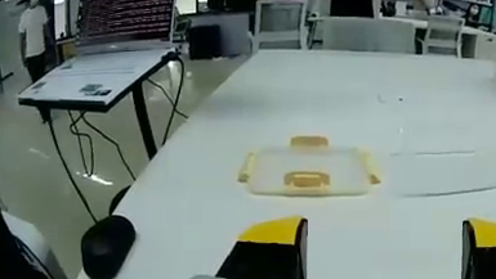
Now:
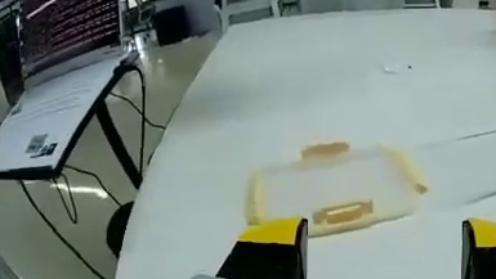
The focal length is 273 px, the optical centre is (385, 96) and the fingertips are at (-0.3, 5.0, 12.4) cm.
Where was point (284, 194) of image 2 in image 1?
[271, 166]
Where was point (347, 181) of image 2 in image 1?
[318, 164]
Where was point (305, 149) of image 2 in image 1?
[294, 138]
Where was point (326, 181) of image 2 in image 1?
[303, 162]
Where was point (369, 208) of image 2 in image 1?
[326, 180]
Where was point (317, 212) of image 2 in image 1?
[287, 174]
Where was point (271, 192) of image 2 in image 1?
[260, 164]
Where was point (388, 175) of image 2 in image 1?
[353, 167]
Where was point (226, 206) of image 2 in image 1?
[224, 170]
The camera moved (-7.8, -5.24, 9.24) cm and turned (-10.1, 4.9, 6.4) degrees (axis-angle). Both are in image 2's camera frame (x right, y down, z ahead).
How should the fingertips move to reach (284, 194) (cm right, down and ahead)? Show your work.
Same point in image 1: (271, 166)
Lens distortion: noticeable, but triangulation still works here
With the camera's turn undone = (271, 166) rotated by (10.1, -4.9, -6.4) degrees = (253, 132)
Disparity in y = 132 - 194 = -62 px
Pixels from centre = 132 - 96 = 36 px
Depth = (focal length · move down - pixels from centre · move ahead) / disparity = (273 · (-5.24) - 36 · 9.24) / (-62) = (-1430.52 - 332.64) / (-62) = -1763.16 / (-62) = 28.4 cm
Right of the camera ≈ -11.5 cm
Down from the camera ≈ 11.3 cm
Offset = (right, down, depth) - fingertips = (-11.5, 11.3, 28.4) - (-0.3, 5.0, 12.4) = (-11.2, 6.3, 16.0) cm
Would the fingertips close on that exact spot? no
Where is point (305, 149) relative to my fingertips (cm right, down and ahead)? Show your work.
Same point in image 1: (294, 138)
Lens distortion: small
With the camera's turn undone = (294, 138) rotated by (10.1, -4.9, -6.4) degrees = (272, 102)
Disparity in y = 102 - 149 = -47 px
Pixels from centre = 102 - 96 = 6 px
Depth = (focal length · move down - pixels from centre · move ahead) / disparity = (273 · (-5.24) - 6 · 9.24) / (-47) = (-1430.52 - 55.44) / (-47) = -1485.96 / (-47) = 31.6 cm
Right of the camera ≈ -9.6 cm
Down from the camera ≈ 6.5 cm
Offset = (right, down, depth) - fingertips = (-9.6, 6.5, 31.6) - (-0.3, 5.0, 12.4) = (-9.3, 1.5, 19.2) cm
Would the fingertips close on that exact spot? no
